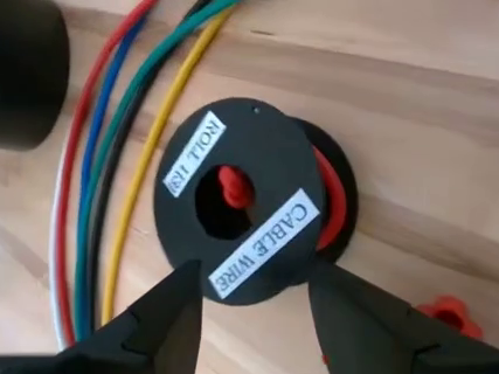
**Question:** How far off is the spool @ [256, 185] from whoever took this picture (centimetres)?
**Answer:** Approximately 12cm.

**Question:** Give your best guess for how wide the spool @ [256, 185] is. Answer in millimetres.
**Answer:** Roughly 73mm.

